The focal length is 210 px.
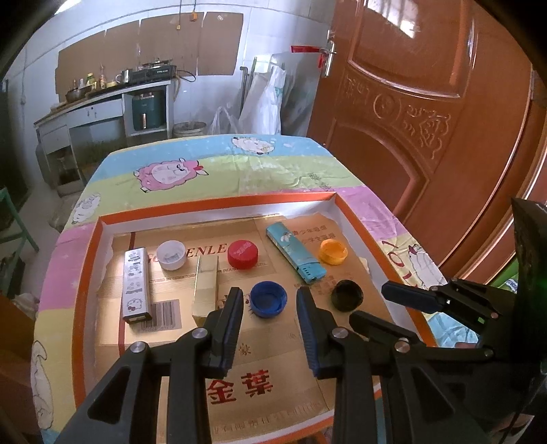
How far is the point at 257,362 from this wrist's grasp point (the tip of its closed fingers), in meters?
0.062

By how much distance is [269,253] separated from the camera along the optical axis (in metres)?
0.217

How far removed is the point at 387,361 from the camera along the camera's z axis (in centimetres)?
6.3

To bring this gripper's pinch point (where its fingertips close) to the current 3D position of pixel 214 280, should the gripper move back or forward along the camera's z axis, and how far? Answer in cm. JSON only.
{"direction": "forward", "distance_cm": 3.3}

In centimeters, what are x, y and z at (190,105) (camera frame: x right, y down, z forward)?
(-70.9, -116.7, 146.8)

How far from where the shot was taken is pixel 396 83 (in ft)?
1.398

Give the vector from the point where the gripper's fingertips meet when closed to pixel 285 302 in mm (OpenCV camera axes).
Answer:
(12, 17, 35)

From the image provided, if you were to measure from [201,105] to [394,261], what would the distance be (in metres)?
1.917

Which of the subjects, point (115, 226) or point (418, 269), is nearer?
point (115, 226)

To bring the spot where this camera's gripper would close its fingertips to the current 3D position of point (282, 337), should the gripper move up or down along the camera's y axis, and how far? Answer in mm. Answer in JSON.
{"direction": "down", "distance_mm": 46}

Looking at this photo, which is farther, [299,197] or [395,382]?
[299,197]

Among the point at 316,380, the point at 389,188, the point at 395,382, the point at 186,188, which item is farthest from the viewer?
the point at 389,188

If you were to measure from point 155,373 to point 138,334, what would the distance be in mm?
96

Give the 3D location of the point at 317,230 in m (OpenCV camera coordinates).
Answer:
(0.055, -0.010, 0.253)

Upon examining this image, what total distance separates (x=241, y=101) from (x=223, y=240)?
1.860m

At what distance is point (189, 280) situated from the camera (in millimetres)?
180

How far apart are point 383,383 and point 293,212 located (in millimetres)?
224

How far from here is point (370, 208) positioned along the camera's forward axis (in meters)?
0.323

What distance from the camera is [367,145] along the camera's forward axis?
62.7cm

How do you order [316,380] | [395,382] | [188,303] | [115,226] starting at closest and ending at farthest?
[395,382], [316,380], [188,303], [115,226]

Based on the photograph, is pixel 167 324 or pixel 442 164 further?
pixel 442 164

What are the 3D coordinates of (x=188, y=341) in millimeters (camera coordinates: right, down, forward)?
(-33, 41, 72)

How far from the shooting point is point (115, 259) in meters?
0.180

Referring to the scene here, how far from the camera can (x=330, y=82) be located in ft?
2.265

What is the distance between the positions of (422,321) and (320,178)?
29.2 centimetres

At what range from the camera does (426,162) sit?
1.419 feet

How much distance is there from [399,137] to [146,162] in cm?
66.6
